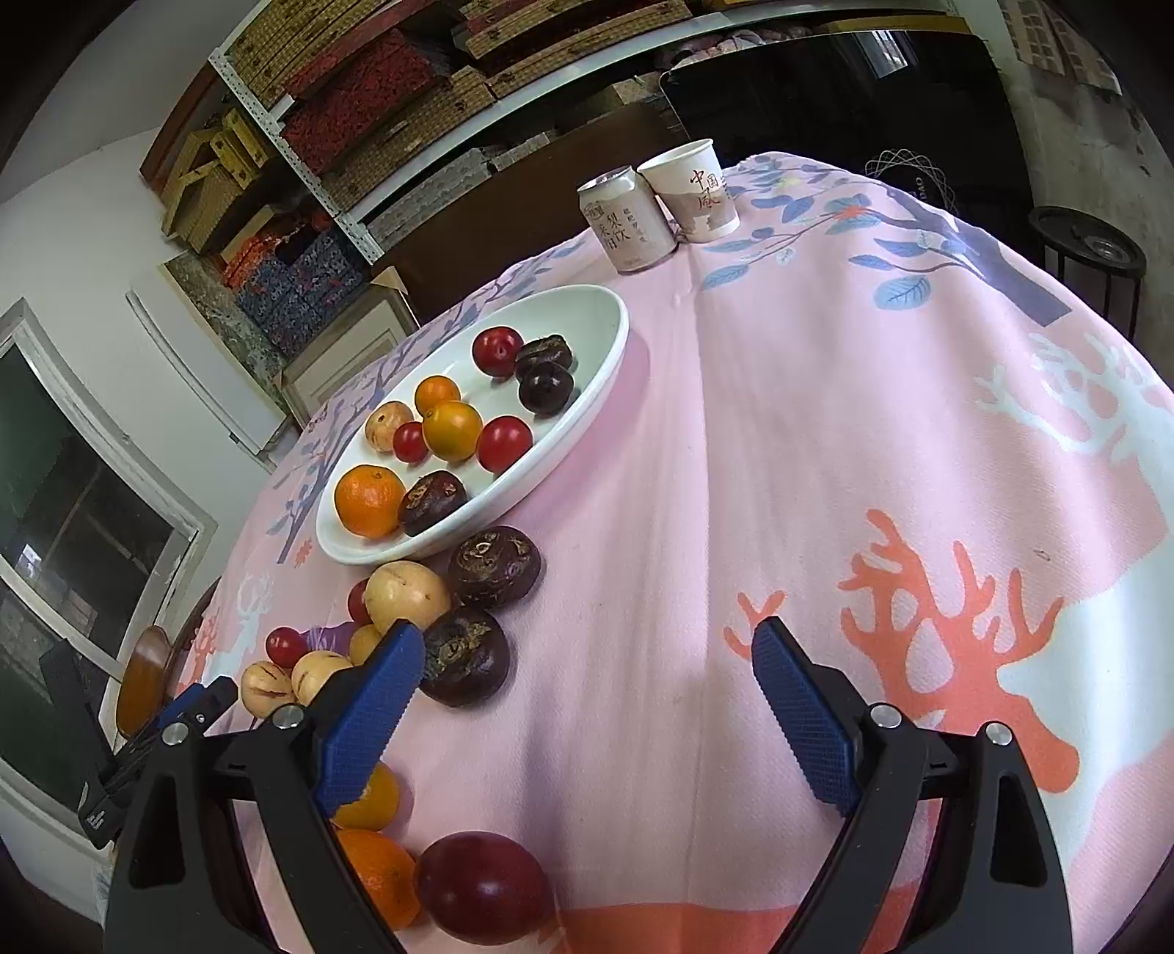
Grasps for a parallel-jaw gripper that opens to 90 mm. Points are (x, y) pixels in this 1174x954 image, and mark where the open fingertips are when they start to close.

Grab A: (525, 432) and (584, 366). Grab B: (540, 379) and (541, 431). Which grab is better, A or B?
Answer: A

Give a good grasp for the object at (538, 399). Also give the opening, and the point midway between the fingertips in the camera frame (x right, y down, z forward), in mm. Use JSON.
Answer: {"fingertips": [[511, 428], [594, 366]], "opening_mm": 61, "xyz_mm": [-22, -61, 261]}

